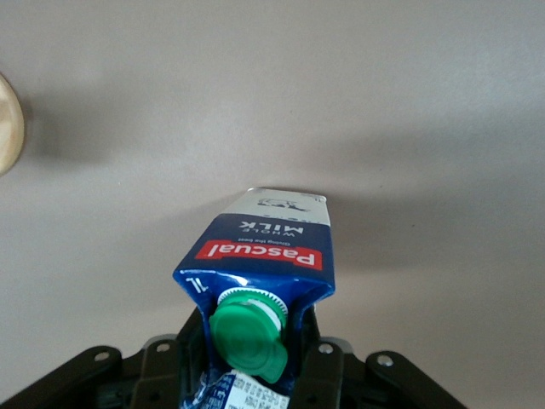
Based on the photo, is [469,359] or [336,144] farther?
[469,359]

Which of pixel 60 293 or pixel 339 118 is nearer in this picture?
pixel 339 118

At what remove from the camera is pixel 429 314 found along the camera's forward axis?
34.8cm

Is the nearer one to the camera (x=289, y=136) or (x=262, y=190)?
(x=262, y=190)

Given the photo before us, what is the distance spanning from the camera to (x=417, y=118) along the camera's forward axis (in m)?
0.312

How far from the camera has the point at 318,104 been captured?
0.316 m

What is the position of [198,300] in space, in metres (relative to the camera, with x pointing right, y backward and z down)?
(-0.032, -0.137, 0.038)

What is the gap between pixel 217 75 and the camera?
0.318 meters

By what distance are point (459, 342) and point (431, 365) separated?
0.130 ft

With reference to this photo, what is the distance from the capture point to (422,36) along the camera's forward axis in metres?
0.298

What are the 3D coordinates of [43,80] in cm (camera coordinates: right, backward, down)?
(-23.5, -33.2, -12.9)

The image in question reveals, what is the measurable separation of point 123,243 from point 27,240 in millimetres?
112

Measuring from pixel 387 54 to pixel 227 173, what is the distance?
7.42 inches

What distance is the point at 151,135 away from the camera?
334 mm

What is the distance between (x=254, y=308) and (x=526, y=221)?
323 mm

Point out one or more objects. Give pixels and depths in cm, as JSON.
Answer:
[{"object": "green screw cap", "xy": [249, 329], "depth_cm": 12.6}]

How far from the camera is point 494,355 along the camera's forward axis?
351 millimetres

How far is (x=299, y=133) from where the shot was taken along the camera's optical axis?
0.323 metres
